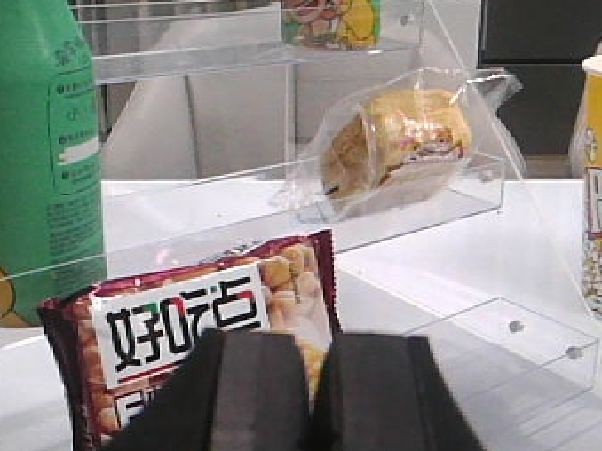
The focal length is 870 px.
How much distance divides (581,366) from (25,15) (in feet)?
1.303

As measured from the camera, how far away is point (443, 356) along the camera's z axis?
0.573 metres

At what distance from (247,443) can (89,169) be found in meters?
0.304

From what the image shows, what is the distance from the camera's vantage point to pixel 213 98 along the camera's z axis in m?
1.015

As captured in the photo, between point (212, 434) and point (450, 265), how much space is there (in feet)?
2.104

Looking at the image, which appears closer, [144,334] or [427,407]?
[427,407]

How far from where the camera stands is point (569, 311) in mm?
637

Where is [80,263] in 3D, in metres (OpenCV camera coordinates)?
(-0.095, 0.016, 0.377)

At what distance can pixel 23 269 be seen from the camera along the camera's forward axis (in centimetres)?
37.1

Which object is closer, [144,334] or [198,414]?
[198,414]

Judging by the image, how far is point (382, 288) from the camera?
67.7 cm

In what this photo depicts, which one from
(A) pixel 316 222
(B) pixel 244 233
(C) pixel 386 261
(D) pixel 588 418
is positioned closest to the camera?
(B) pixel 244 233

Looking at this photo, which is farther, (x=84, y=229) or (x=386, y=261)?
(x=386, y=261)

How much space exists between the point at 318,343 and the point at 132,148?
59.5cm

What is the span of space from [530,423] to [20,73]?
33.2 cm

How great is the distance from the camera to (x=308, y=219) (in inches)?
18.15

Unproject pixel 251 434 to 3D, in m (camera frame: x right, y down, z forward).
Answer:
(-0.005, 0.022, 0.092)

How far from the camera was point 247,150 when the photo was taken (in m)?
1.038

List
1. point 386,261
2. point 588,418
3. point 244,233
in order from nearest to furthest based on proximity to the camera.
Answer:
point 244,233 → point 588,418 → point 386,261

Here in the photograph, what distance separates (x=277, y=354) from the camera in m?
0.110

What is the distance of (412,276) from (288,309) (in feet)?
1.027

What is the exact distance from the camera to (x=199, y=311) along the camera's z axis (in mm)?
372

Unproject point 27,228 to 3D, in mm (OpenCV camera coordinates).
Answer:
(-114, 1, 367)
